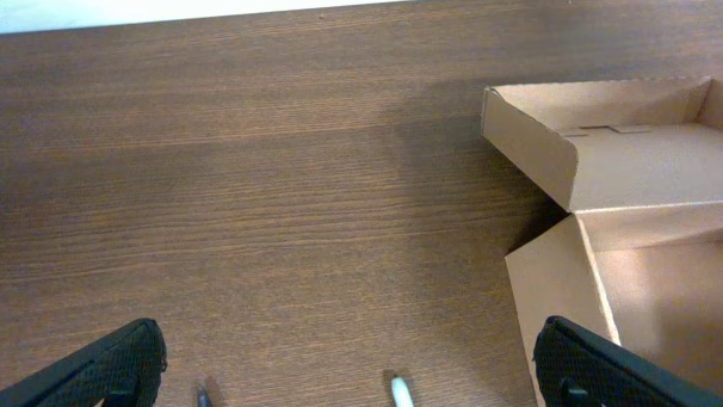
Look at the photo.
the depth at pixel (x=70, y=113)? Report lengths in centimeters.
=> Roughly 34.6 centimeters.
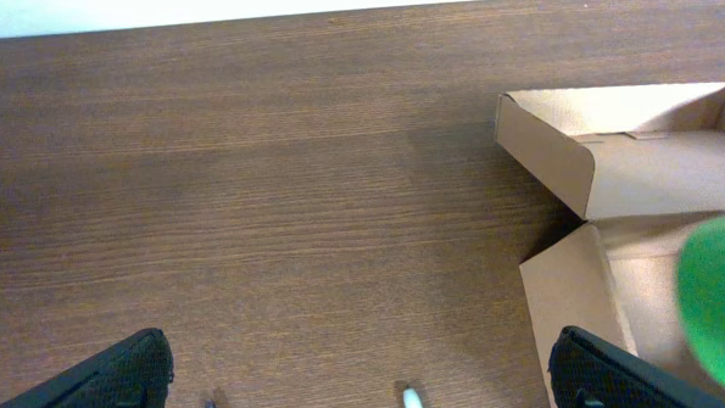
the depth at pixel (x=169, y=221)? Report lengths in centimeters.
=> Roughly 31.8 centimeters.
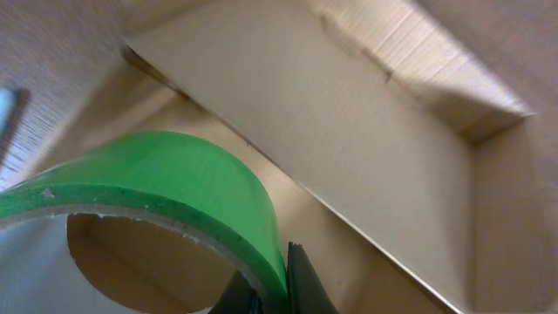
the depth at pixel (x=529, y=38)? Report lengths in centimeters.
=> Roughly 22.3 centimeters.
